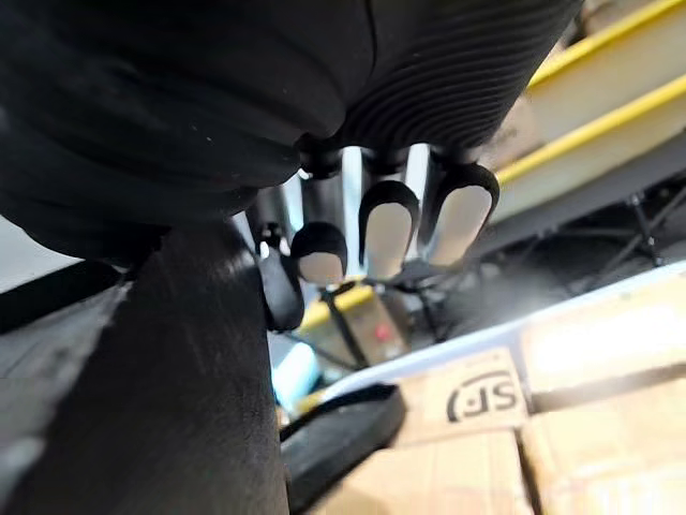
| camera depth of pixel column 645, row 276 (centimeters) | 42 |
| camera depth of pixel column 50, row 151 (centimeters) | 5 |
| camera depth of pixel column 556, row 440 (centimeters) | 25 |
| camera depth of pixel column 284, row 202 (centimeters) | 11 |
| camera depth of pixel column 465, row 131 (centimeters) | 8 |
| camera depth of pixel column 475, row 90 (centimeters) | 7 |
